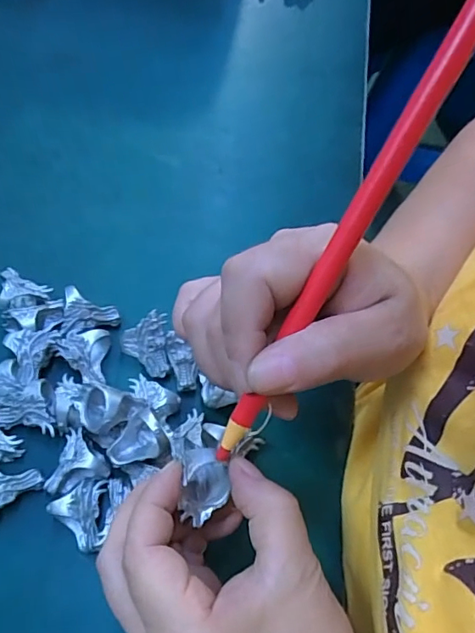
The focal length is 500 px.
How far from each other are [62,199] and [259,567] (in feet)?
1.030

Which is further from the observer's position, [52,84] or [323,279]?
[52,84]

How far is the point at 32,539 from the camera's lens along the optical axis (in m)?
0.254

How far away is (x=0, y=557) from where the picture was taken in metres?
0.248

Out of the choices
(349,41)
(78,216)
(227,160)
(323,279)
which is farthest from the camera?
(349,41)

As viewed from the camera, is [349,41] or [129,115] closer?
[129,115]

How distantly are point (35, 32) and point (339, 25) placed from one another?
0.903 ft

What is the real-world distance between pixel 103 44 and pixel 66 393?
1.188 feet

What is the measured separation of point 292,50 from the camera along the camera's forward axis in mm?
476

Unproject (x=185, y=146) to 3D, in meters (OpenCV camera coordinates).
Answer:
(-0.046, -0.134, 0.422)

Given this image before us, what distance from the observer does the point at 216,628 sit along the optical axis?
0.151 meters

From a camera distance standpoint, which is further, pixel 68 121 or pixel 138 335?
pixel 68 121

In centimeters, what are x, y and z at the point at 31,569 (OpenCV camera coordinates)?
(-11.3, 13.9, 24.5)

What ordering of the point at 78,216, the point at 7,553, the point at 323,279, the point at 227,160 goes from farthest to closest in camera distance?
the point at 227,160 > the point at 78,216 > the point at 7,553 > the point at 323,279

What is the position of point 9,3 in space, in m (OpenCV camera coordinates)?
(-0.210, -0.278, 0.472)

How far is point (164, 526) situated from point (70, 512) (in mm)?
94

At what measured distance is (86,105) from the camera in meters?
0.439

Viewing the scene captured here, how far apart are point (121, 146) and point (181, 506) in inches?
12.49

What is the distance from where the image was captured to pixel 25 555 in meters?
0.249

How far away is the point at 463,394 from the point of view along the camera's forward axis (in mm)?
202

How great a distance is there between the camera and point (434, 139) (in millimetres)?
1336

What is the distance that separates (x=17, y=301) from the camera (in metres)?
0.313

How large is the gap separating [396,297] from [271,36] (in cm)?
38.2
